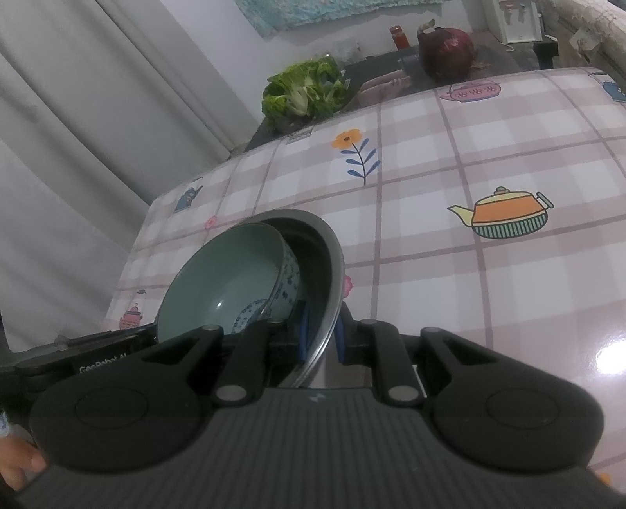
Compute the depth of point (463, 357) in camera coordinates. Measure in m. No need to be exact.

0.07 m

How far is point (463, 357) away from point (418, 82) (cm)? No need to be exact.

48 cm

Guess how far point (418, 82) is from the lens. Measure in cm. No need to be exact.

42 cm

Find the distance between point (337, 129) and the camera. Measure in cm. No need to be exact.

35 cm

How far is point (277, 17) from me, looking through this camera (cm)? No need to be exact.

149 cm

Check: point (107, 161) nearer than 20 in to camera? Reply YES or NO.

NO

